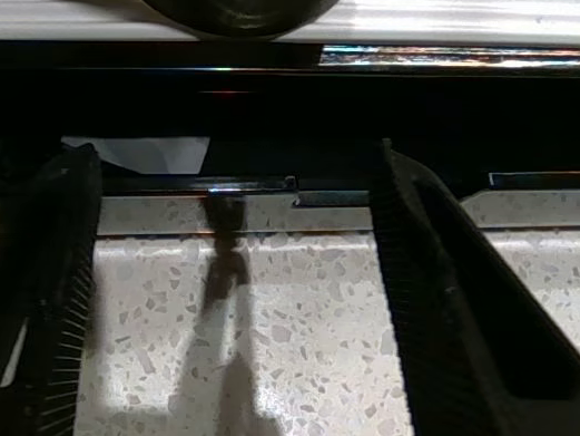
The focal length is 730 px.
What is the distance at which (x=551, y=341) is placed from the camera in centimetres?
8.9

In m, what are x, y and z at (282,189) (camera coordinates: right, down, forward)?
(-0.002, -0.007, 0.163)

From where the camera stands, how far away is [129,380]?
0.644ft

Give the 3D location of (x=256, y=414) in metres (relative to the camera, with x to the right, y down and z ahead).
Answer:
(-0.010, 0.054, 0.202)

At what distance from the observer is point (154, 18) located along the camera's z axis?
0.500ft

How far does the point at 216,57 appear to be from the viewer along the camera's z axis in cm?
15.3

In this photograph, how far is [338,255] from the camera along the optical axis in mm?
220

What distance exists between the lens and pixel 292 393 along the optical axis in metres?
0.207

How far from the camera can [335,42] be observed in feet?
0.527

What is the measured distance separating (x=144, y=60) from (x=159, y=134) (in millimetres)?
32

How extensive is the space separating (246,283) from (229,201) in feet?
0.171

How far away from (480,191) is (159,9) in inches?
3.33

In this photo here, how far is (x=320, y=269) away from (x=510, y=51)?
0.268ft

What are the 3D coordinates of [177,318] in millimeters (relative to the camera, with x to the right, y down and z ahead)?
(-33, 29, 204)

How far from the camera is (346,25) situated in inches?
6.40

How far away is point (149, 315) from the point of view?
202 millimetres

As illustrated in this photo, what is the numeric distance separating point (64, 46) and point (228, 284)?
0.090 m

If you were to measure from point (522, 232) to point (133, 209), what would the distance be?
0.129 metres
